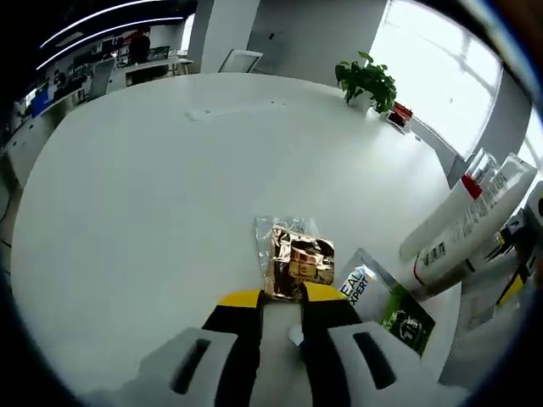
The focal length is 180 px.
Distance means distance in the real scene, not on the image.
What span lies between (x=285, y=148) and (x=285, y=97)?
0.376 m

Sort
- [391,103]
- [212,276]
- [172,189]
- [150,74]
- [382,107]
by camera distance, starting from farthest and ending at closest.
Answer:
1. [150,74]
2. [382,107]
3. [391,103]
4. [172,189]
5. [212,276]

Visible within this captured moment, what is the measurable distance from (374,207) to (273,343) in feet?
0.709

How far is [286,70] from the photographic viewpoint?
2.353 m

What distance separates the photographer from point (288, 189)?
8.23 inches

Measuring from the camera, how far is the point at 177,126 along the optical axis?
0.846 ft

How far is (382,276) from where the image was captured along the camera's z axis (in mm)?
150

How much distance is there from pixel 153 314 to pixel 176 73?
3.319 m

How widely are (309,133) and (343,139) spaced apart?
93mm

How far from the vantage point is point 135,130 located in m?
0.231

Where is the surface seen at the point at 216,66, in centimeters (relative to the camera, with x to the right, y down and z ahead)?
(-84.6, -197.4, 193.6)

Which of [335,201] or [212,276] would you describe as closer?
[212,276]

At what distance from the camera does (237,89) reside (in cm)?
49.3

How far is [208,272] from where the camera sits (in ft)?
0.407

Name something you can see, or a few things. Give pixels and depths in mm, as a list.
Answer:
- table [127,187]: 152 mm
- potted plant [366,80]: 640 mm
- smaller gold foil packet [294,259]: 139 mm

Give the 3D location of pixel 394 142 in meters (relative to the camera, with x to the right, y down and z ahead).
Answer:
(0.470, -0.242, 0.567)

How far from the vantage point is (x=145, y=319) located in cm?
8.3

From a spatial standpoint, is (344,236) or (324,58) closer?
(344,236)
